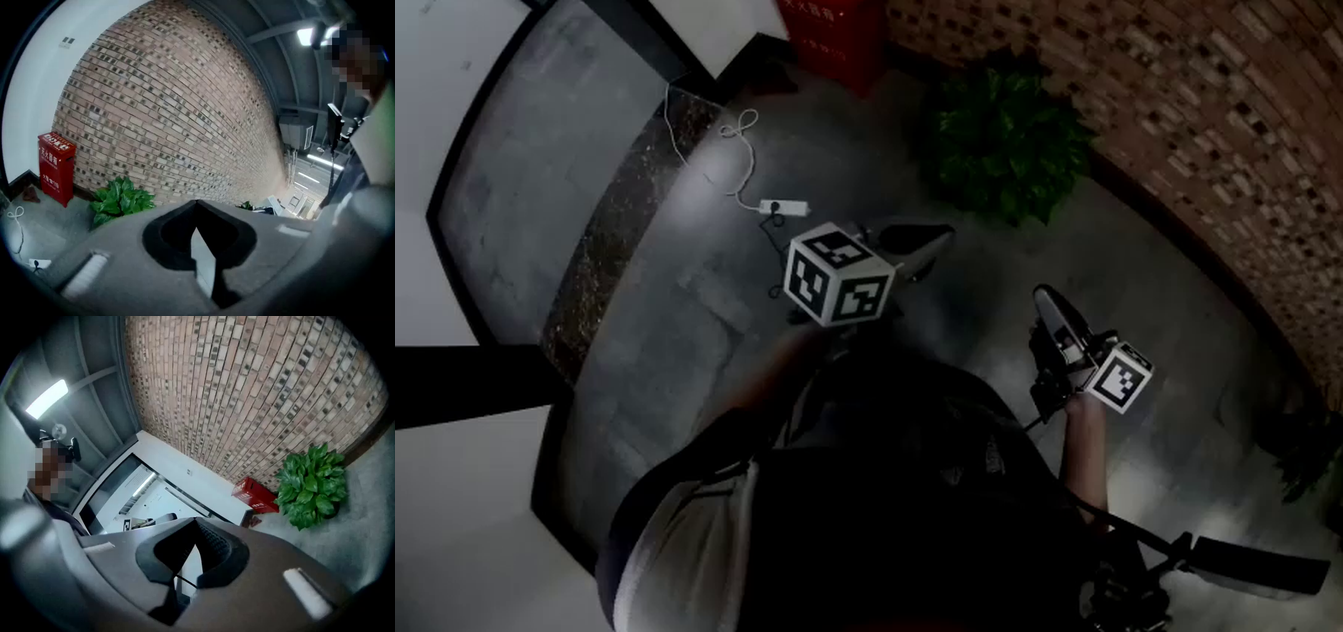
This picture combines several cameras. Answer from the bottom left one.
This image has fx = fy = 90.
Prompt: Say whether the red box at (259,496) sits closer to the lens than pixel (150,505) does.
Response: yes

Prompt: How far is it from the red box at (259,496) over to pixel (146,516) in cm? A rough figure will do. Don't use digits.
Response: four hundred thirty-seven centimetres

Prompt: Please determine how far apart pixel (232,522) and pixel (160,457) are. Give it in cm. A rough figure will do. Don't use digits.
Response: one hundred seventy-five centimetres

